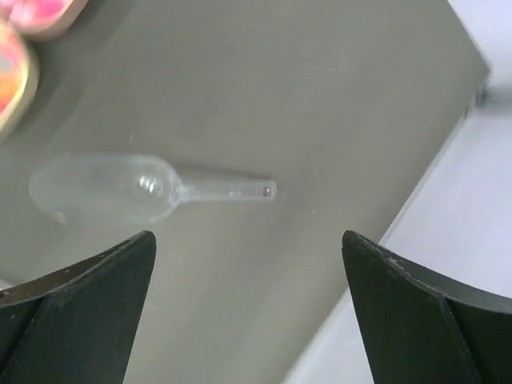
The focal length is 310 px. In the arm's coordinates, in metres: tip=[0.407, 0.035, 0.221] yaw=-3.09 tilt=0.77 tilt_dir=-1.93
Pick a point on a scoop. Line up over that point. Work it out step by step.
Scoop: at (122, 188)
Spot straight below the gripper: (181, 180)
Offset right in the picture: about -0.059 m
Offset up in the picture: about -0.006 m
Picture right, in the arm's axes = (cos(yaw), sin(yaw)) = (cos(-3.09), sin(-3.09)) = (-0.999, -0.052)
Picture up, in the arm's axes = (-sin(yaw), cos(yaw)) = (0.052, -0.999)
Move = offset right * picture right + offset up * picture up = -0.059 * (-0.999, -0.052) + (-0.006) * (0.052, -0.999) = (0.059, 0.009) m
Target = tip + move = (0.407, 0.035) + (0.059, 0.009) = (0.466, 0.044) m
Distance to move = sqrt(0.059^2 + 0.009^2) = 0.060 m
Lined up to begin with (within 0.02 m)? 0.060 >= 0.02, so no
